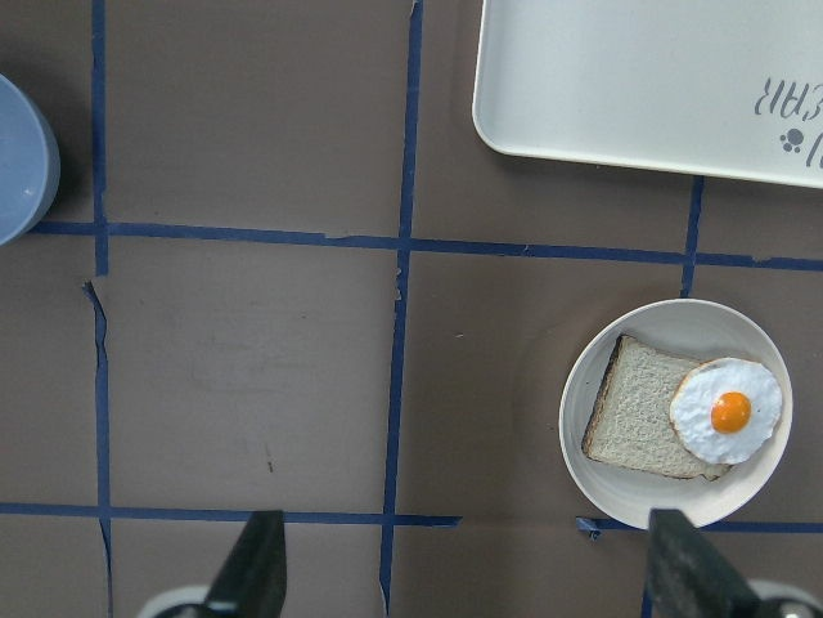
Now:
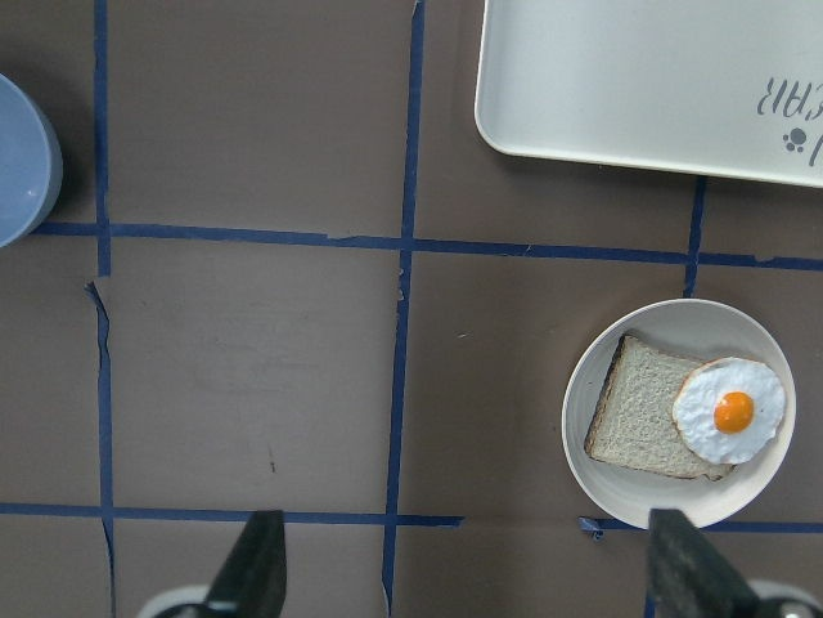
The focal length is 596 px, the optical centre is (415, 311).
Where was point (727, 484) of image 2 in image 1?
[724, 484]
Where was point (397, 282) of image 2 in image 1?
[395, 282]
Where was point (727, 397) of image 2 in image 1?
[724, 397]
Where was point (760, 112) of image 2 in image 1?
[757, 112]
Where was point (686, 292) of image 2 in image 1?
[683, 292]
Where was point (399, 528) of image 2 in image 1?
[396, 528]
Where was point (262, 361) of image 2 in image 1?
[260, 360]
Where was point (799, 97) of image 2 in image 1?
[796, 97]
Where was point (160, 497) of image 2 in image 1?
[157, 497]
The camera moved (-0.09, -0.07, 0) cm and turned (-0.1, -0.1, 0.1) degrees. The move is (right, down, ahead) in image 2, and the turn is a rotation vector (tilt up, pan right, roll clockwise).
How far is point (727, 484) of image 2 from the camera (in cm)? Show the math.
In image 1: (724, 484)
Lens distortion: small
With the camera's turn undone = (724, 484) rotated by (0.1, 0.1, -0.1) degrees = (725, 482)
Parallax in x = 725 - 727 = -2 px, too small to triangulate
Estimated depth ≈ 51.0 cm
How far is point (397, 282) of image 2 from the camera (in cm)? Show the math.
In image 1: (395, 282)
Lens distortion: small
With the camera's turn undone = (395, 282) rotated by (0.1, 0.1, -0.1) degrees = (396, 281)
Parallax in x = 396 - 397 = -1 px, too small to triangulate
Estimated depth ≈ 48.9 cm
